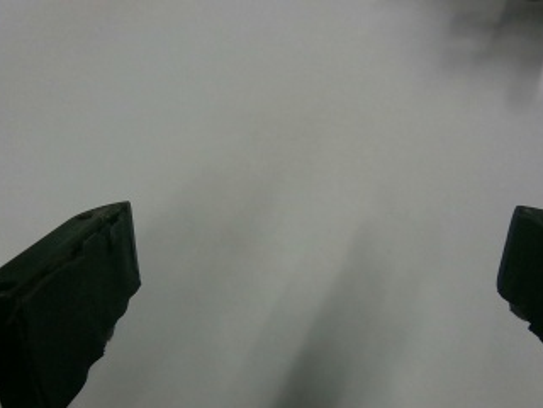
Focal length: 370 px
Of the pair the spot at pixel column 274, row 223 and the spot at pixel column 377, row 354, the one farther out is the spot at pixel column 274, row 223.
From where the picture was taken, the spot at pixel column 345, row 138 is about 21 cm away.
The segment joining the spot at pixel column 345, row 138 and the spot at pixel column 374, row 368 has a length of 12 cm.
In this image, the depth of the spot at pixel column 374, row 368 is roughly 15 cm.
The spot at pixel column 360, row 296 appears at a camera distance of 17 cm.
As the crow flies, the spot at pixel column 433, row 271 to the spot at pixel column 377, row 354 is 5 cm.
